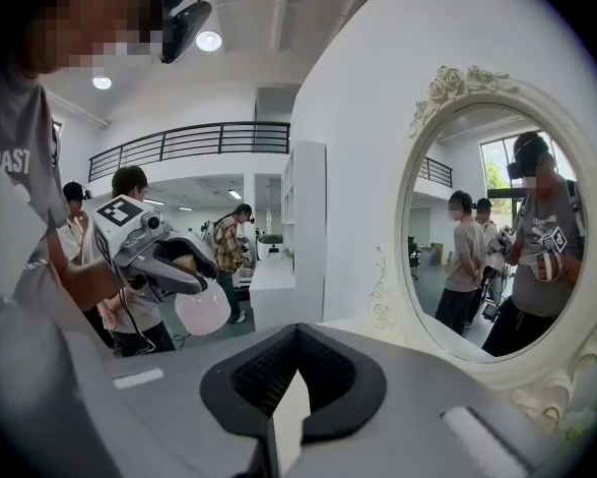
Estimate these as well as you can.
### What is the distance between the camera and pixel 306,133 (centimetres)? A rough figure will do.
175 centimetres

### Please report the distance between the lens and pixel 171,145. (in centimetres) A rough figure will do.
276 centimetres

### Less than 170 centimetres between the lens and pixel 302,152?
yes

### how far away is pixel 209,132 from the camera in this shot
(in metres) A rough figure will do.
2.91 metres

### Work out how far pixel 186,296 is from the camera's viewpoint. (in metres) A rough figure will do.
0.17 metres

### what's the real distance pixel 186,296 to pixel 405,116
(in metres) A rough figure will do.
0.67 metres

